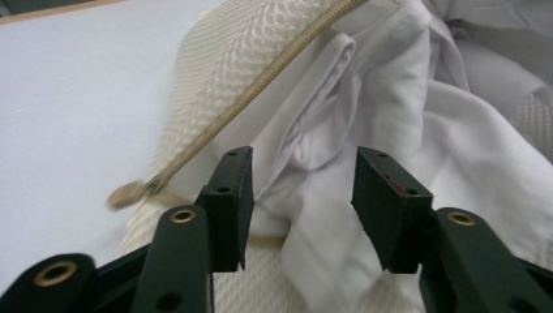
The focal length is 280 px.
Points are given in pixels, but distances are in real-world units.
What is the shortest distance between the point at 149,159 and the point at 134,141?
22mm

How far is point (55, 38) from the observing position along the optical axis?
0.29 metres

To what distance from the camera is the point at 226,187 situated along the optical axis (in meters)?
0.07

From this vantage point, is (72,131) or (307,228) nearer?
(307,228)

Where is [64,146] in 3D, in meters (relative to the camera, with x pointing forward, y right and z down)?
(0.187, -0.141, -0.006)

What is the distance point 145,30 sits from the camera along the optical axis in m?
0.32

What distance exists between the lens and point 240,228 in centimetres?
7.8

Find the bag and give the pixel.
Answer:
(222, 59)

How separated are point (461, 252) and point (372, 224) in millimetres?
33

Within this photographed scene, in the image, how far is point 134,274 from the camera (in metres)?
0.06

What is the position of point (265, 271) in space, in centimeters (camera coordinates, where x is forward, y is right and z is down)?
(13.4, -0.5, 5.5)

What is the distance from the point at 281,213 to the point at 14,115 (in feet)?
0.69

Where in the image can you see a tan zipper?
[261, 89]

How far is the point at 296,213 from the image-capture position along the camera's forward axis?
0.478 feet

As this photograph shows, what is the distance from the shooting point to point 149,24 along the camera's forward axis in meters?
0.33

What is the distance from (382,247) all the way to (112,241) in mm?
130

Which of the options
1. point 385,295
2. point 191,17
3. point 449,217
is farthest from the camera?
point 191,17

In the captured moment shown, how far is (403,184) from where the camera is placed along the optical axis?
0.08m

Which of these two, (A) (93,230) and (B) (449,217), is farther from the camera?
(A) (93,230)
